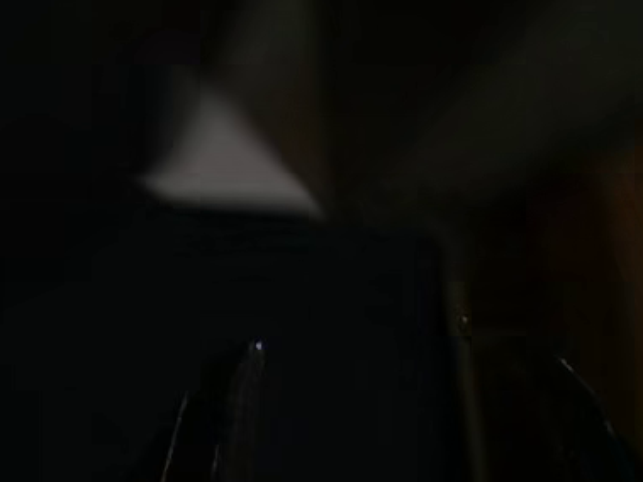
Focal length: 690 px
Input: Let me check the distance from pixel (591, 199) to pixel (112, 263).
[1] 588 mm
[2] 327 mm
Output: [1] 588 mm
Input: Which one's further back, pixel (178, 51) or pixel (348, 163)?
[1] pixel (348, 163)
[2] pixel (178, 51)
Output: [1] pixel (348, 163)
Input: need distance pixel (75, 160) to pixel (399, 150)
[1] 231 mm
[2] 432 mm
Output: [2] 432 mm
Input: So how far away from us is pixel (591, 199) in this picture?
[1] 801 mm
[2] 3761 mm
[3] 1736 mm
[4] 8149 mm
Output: [1] 801 mm
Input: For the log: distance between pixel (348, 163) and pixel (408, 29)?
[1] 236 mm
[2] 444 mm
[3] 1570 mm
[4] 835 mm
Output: [1] 236 mm
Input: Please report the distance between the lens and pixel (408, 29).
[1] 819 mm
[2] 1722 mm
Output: [1] 819 mm
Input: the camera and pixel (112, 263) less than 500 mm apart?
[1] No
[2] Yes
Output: [1] No
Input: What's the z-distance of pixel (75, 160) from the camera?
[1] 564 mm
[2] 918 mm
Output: [2] 918 mm
